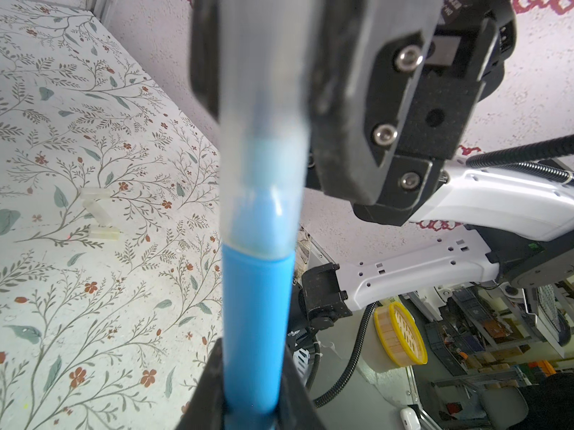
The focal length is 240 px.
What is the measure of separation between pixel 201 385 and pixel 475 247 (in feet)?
1.299

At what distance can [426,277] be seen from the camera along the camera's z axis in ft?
1.195

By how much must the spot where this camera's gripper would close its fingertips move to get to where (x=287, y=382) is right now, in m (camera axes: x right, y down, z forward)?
(0.013, -0.005, -0.025)

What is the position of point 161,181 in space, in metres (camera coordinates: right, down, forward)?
(-0.229, -0.056, 0.410)

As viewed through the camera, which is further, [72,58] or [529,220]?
[72,58]

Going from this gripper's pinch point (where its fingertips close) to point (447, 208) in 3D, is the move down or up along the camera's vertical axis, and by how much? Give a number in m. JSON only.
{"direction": "up", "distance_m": 0.056}

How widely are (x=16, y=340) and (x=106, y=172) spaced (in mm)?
227

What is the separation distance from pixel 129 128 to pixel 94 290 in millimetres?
291

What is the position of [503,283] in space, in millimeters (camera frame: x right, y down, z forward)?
(274, 83, 350)

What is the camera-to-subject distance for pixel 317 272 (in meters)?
0.436

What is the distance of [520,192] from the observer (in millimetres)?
262

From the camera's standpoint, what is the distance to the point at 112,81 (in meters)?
0.438

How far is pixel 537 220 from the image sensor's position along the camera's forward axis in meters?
0.281

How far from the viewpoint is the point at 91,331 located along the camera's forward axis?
9.40 inches

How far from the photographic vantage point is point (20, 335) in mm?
196

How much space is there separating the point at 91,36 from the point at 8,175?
387 millimetres

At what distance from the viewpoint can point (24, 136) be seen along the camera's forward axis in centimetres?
27.4

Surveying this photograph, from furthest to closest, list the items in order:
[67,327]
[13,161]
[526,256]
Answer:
[526,256], [13,161], [67,327]

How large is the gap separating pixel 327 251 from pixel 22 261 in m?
0.685

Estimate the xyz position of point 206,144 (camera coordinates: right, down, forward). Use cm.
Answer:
(-19.8, -16.1, 56.6)

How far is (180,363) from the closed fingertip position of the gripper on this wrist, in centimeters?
26.8

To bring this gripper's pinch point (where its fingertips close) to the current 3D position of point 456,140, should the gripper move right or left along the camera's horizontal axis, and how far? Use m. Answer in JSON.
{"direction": "right", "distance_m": 0.074}

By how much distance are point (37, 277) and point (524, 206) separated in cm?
50.2

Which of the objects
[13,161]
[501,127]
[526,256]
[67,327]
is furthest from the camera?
[501,127]

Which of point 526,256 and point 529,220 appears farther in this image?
point 526,256

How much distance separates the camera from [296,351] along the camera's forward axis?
17.84 inches

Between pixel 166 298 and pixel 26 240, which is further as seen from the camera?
pixel 166 298
